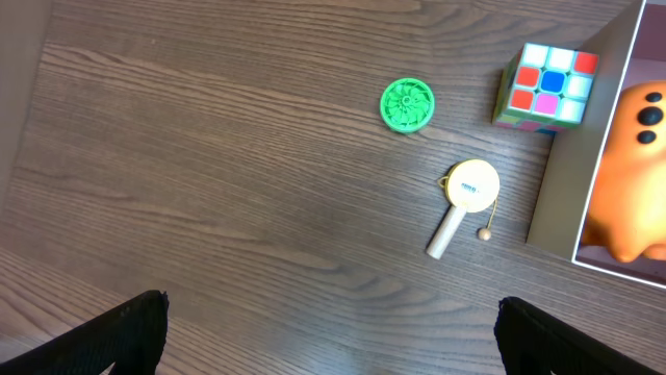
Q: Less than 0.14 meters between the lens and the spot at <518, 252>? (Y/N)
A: N
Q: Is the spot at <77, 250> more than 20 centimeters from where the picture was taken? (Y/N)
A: Y
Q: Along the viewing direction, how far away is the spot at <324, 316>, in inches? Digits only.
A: 14
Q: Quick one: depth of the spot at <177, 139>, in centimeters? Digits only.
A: 40
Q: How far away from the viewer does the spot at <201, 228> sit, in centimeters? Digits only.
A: 39
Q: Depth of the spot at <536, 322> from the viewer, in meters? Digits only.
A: 0.08
